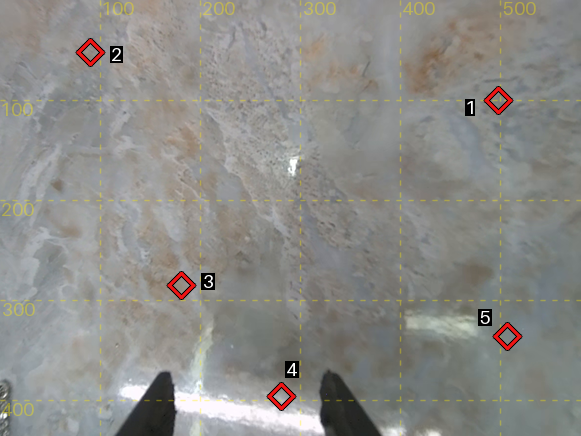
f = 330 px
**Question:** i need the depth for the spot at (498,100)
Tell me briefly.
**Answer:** Roughly 10.3 centimeters.

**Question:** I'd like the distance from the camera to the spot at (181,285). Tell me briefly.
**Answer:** About 11.7 centimeters from the camera.

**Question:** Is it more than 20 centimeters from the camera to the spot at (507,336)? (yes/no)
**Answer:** No.

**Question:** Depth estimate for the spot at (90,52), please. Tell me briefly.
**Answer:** Estimated at 11.3 centimeters.

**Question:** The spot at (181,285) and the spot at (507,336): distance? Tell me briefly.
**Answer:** ~10.4 centimeters

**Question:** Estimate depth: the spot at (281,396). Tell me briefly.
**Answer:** Around 11.7 centimeters.

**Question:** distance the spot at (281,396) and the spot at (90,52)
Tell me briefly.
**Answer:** Roughly 13.5 centimeters.

